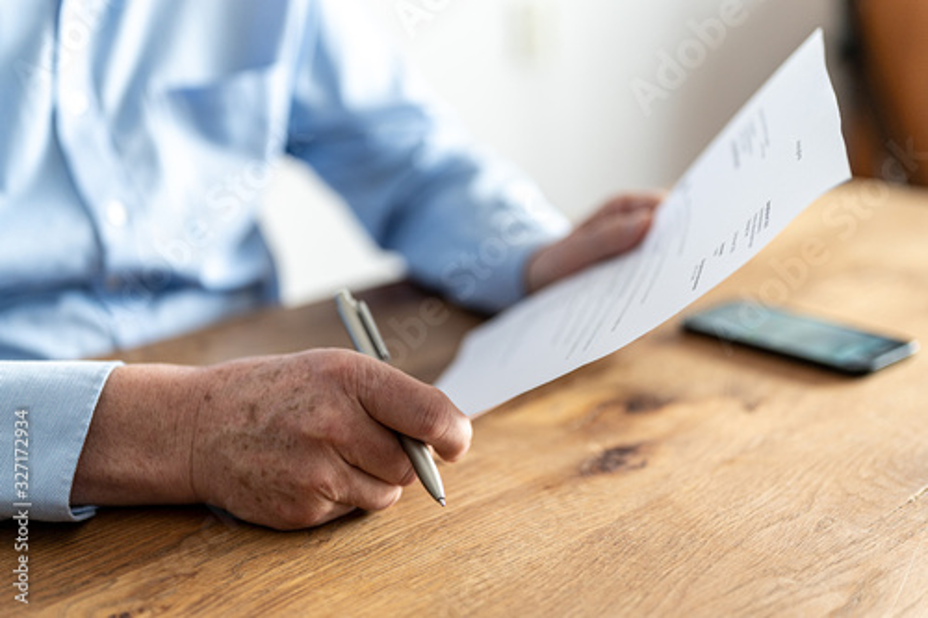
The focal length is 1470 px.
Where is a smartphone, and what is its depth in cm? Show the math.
Location: (800, 336)
Edges: (687, 316), (914, 353)
Size in pixels = √((914 - 687)² + (353 - 316)²) = 230 px
Real size ≈ 14.0 cm
Distance from the camera = focal length · real size / size in pixels = 1470 · 14.0 / 230 = 89.5 cm
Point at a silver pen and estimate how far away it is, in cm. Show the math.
Location: (379, 351)
Edges: (344, 290), (442, 505)
Size in pixels = √((442 - 344)² + (505 - 290)²) = 236 px
Real size ≈ 12.9 cm
Distance from the camera = focal length · real size / size in pixels = 1470 · 12.9 / 236 = 80.4 cm
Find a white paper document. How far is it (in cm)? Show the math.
Location: (674, 244)
Edges: (466, 411), (834, 106)
Size in pixels = √((834 - 466)² + (411 - 106)²) = 478 px
Real size ≈ 25.2 cm
Distance from the camera = focal length · real size / size in pixels = 1470 · 25.2 / 478 = 77.5 cm
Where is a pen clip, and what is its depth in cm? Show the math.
Location: (360, 325)
Edges: (338, 292), (383, 359)
Size in pixels = √((383 - 338)² + (359 - 292)²) = 81 px
Real size ≈ 4.4 cm
Distance from the camera = focal length · real size / size in pixels = 1470 · 4.4 / 81 = 79.9 cm
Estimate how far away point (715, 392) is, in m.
0.848
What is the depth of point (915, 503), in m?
0.711
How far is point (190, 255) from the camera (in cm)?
105.7
